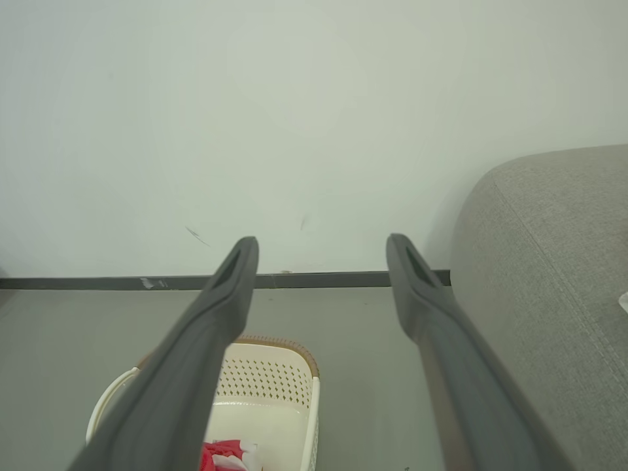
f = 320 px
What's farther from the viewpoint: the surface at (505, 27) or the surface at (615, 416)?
The surface at (505, 27) is deeper.
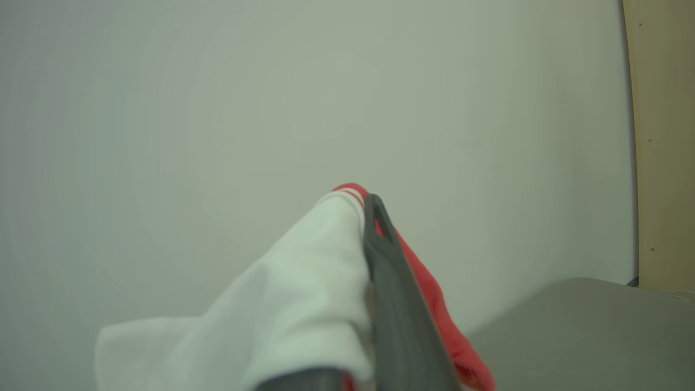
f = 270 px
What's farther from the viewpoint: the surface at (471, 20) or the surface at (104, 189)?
The surface at (471, 20) is deeper.
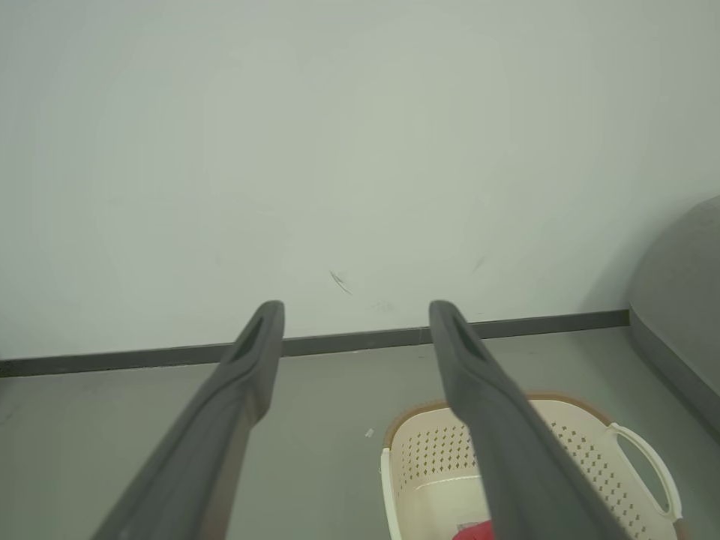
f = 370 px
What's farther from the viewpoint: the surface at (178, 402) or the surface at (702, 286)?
The surface at (178, 402) is deeper.
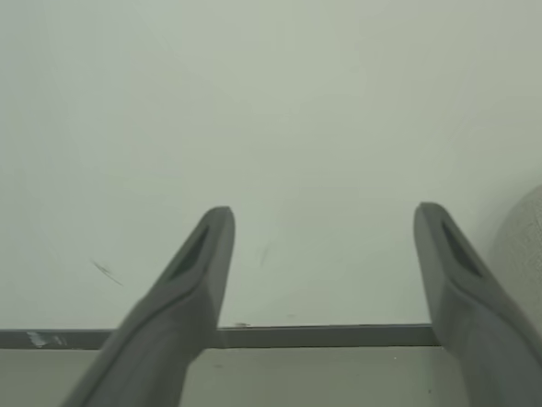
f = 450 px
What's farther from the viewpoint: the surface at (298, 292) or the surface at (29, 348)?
The surface at (29, 348) is deeper.
